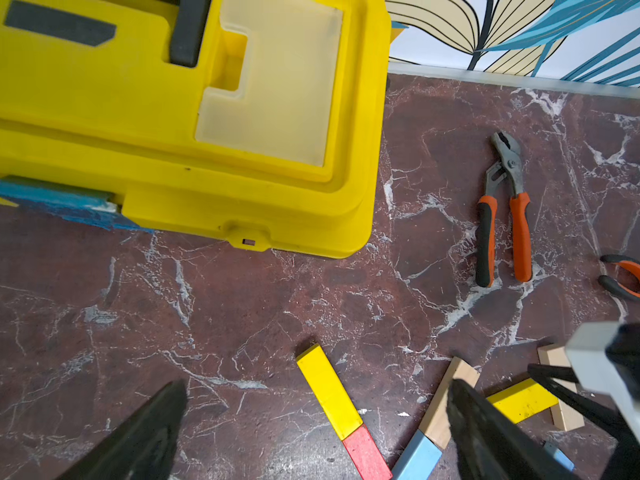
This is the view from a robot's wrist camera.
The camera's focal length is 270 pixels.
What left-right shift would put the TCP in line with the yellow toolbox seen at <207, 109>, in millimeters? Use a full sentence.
The side-to-side move that centers the gripper on the yellow toolbox seen at <207, 109> is 56 millimeters left.
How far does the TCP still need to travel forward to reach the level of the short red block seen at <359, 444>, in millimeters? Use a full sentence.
The forward distance from the fingertips along the gripper's axis to the short red block seen at <359, 444> is 100 millimeters.
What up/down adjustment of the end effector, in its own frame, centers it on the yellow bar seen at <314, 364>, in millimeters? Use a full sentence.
In the gripper's frame, the vertical correction needed to align with the yellow bar seen at <314, 364> is 154 millimeters down.
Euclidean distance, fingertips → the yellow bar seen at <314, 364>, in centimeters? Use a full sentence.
Measured at the fingertips, my distance to the yellow bar seen at <314, 364> is 20.8 centimeters.
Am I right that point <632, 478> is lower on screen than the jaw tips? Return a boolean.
True.
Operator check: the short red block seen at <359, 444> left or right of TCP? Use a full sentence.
The short red block seen at <359, 444> is positioned to the gripper's right.
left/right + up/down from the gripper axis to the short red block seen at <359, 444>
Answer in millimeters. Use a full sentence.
In the end effector's frame, pointing the fingers straight at the short red block seen at <359, 444> calls for a shift of 48 millimeters right and 223 millimeters down.
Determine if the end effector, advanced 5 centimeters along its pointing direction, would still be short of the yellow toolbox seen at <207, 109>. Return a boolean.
True
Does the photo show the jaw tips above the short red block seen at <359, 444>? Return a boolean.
True.
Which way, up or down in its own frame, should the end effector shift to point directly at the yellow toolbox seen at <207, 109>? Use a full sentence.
In gripper coordinates, the vertical direction toward the yellow toolbox seen at <207, 109> is up.
